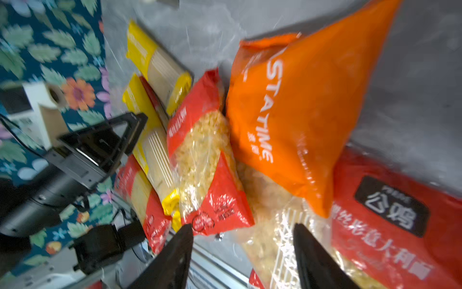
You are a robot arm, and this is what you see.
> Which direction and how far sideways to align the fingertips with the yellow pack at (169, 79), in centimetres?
Should be 14.1 cm to the left.
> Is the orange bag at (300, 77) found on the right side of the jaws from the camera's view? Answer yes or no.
Yes
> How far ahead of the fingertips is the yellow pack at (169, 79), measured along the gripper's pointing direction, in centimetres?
27.7 cm or so.
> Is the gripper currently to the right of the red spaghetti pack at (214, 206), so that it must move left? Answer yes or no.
Yes
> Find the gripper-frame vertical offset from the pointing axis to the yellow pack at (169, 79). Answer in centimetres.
Move 4.6 cm up.
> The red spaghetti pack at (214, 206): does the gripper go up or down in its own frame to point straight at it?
It's down.
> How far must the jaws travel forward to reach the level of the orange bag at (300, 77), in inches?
Something like 3.2 in.
